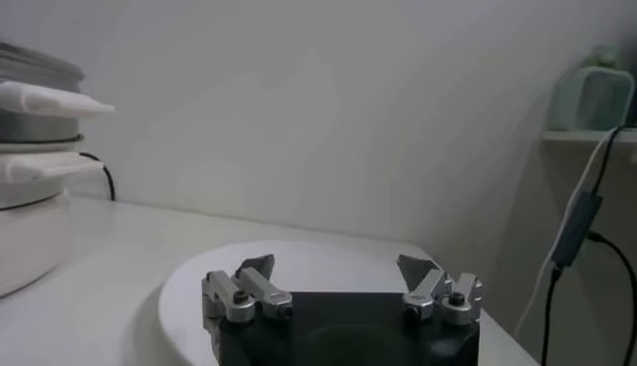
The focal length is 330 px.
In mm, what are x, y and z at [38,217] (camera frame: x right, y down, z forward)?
(-282, 33, 321)

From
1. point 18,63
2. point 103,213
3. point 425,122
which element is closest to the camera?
point 18,63

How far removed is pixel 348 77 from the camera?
638mm

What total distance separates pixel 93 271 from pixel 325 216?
414 millimetres

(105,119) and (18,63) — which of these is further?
(105,119)

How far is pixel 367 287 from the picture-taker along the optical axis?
449mm

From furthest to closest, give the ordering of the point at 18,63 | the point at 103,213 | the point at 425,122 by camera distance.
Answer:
the point at 425,122 → the point at 103,213 → the point at 18,63

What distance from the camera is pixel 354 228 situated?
0.695m

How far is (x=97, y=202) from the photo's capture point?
2.063ft

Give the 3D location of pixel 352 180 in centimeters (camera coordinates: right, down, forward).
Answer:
(6.3, -0.8, 67.6)

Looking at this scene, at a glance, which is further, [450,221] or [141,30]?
[450,221]

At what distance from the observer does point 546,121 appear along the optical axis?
2.254ft

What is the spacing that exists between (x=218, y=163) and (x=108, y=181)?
219 millimetres

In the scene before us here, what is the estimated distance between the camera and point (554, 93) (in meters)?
0.678

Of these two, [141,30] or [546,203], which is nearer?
[141,30]

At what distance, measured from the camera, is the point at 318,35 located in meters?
0.619

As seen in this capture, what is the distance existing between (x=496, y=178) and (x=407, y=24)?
37.1 centimetres

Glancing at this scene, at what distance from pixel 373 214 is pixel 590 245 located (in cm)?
47.5

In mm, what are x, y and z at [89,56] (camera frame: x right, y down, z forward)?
(-442, -243, 612)

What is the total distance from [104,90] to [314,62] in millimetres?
407

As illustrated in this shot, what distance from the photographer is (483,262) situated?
2.403 ft

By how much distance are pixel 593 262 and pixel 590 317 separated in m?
0.129

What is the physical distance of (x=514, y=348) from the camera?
0.369 meters
